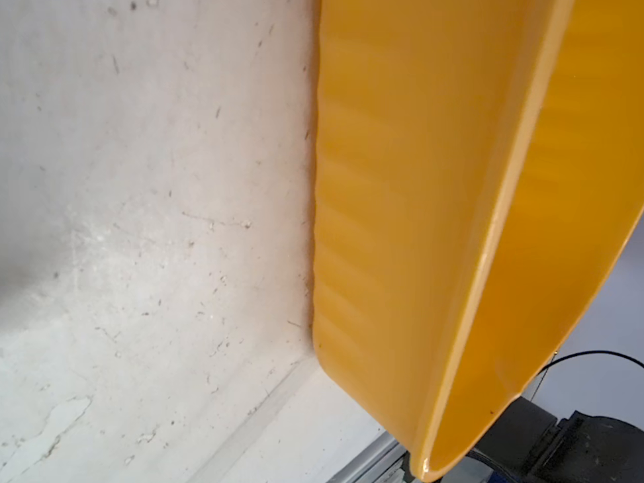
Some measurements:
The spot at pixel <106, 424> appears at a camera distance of 129 mm.
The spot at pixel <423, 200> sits 122 mm from the camera.
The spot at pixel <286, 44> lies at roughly 131 mm from the camera.
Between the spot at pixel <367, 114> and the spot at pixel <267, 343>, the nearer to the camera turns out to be the spot at pixel <367, 114>.
